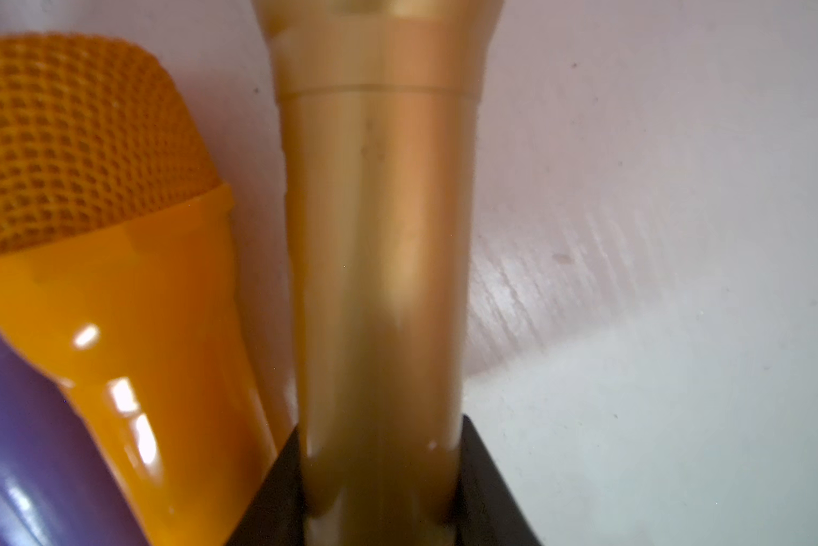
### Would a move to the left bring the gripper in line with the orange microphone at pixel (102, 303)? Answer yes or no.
yes

